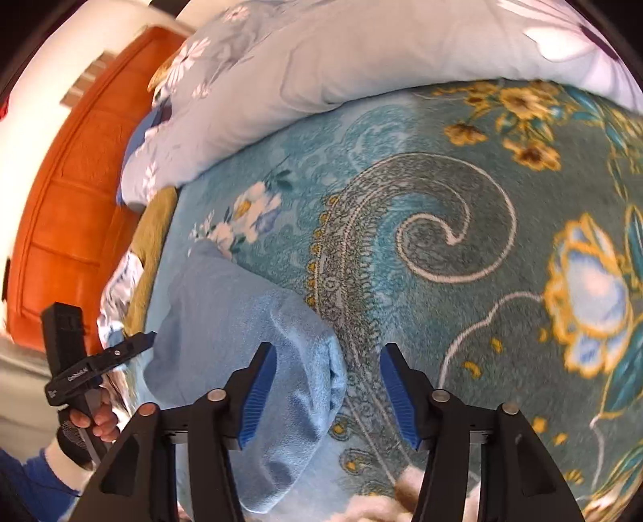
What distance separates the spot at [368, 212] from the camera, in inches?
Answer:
6.9 inches
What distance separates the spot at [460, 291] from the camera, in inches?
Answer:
4.9 inches
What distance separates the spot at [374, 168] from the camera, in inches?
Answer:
7.1 inches
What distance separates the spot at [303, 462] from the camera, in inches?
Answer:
5.4 inches
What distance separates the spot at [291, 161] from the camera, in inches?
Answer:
9.8 inches
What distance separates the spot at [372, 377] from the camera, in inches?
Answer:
5.7 inches
